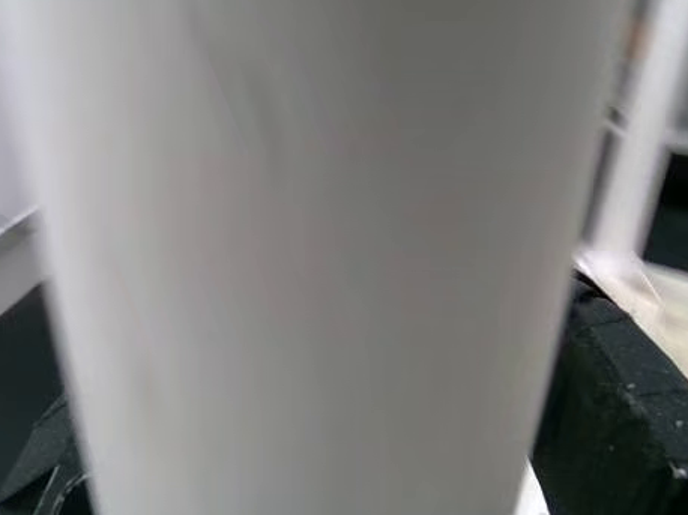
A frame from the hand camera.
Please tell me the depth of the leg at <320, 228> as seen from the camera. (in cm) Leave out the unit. 4.8
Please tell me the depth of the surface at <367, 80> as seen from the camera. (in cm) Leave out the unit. 4.3
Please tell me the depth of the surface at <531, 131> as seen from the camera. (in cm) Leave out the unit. 4.9
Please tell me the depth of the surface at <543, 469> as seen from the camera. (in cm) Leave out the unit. 8.4
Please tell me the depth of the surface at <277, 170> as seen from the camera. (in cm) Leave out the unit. 4.7
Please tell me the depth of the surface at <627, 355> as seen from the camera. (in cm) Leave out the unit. 7.2
